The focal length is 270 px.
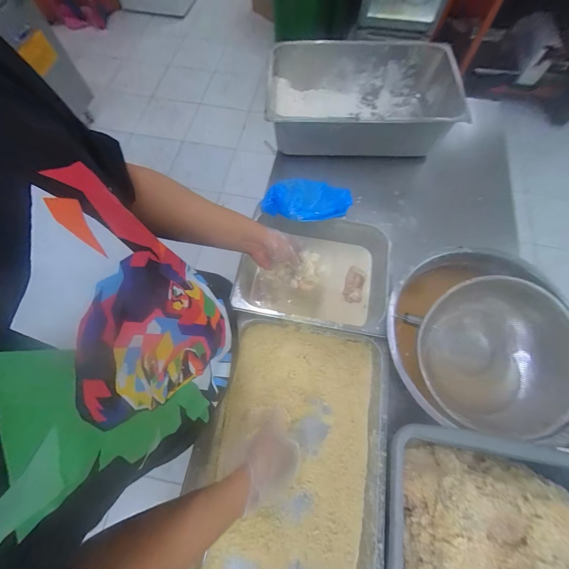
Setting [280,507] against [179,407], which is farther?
[280,507]

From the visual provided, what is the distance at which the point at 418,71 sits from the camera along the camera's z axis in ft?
2.706

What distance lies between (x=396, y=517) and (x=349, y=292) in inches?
16.08

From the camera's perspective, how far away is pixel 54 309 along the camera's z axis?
0.560ft

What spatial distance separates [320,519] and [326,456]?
102mm

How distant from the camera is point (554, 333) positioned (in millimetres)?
484

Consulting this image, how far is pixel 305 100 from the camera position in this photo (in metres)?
0.871

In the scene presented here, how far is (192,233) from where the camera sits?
0.465 meters

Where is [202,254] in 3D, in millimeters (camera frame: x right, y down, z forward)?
(-202, -73, 657)

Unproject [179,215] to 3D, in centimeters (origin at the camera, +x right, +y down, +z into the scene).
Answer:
(-17.5, -11.6, 44.4)

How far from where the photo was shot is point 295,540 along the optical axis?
482mm

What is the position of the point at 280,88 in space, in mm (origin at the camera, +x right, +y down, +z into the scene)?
(-14, -632, 857)

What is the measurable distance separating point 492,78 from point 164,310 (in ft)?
8.829

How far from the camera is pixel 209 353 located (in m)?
0.348

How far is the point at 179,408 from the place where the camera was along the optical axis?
30.1 cm

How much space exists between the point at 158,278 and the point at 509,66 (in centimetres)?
267.5

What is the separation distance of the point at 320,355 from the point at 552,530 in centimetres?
40.1

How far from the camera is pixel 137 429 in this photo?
0.223m

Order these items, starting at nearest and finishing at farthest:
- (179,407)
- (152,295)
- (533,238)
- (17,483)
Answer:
(17,483)
(152,295)
(179,407)
(533,238)

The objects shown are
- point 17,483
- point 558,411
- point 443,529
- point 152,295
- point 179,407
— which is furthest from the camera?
point 558,411

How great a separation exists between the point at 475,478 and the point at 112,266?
22.51 inches

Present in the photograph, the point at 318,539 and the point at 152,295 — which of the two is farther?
the point at 318,539

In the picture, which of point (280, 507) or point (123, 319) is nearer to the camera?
point (123, 319)
